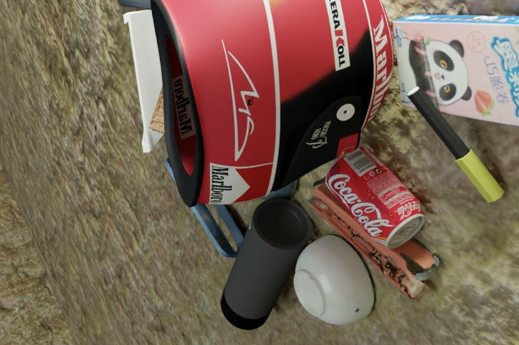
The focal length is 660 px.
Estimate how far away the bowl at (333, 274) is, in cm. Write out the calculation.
Opposite edges: (332, 234), (332, 324)
Actual span across the view: about 11.6 cm
Span in the image = 324 - 234 = 90 px
Depth = focal length * actual span / span in the image = 660 * 11.6 / 90 = 85.1 cm
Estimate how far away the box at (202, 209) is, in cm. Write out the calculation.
Opposite edges: (166, 159), (229, 257)
Actual span across the view: about 19.8 cm
Span in the image = sqrt((229 - 166)^2 + (257 - 159)^2) = 117 px
Depth = focal length * actual span / span in the image = 660 * 19.8 / 117 = 111.7 cm
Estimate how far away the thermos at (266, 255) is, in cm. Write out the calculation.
Opposite edges: (295, 200), (232, 324)
Actual span across the view: about 20.4 cm
Span in the image = sqrt((295 - 232)^2 + (324 - 200)^2) = 139 px
Depth = focal length * actual span / span in the image = 660 * 20.4 / 139 = 96.9 cm
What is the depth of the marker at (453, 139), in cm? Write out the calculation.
Opposite edges: (412, 89), (498, 199)
Actual span across the view: about 12.8 cm
Span in the image = sqrt((498 - 412)^2 + (199 - 89)^2) = 140 px
Depth = focal length * actual span / span in the image = 660 * 12.8 / 140 = 60.3 cm
